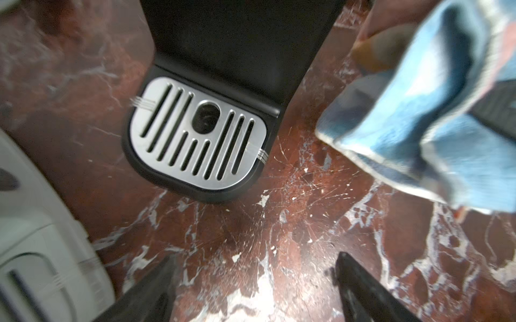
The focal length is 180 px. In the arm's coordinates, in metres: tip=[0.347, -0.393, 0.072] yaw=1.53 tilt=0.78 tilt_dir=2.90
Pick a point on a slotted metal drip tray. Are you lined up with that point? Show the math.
Slotted metal drip tray: pixel (195, 140)
Spot straight below the gripper: (243, 245)
Error right in the picture ≈ -0.042 m
Error up in the picture ≈ 0.076 m
Picture right, in the arm's axes = (cos(yaw), sin(yaw)) = (cos(1.53), sin(1.53)) = (0.041, 0.999)
Picture up, in the arm's axes = (-sin(yaw), cos(yaw)) = (-0.999, 0.041)
Move = error right × picture right + error up × picture up = -0.042 × (0.041, 0.999) + 0.076 × (-0.999, 0.041) = (-0.078, -0.039) m
New position = tip + move = (0.347, -0.393) + (-0.078, -0.039) = (0.269, -0.432) m
Distance to move = √((-0.078)² + (-0.039)²) = 0.087 m
Lined up (within 0.02 m)? 0.087 ≥ 0.02, so no
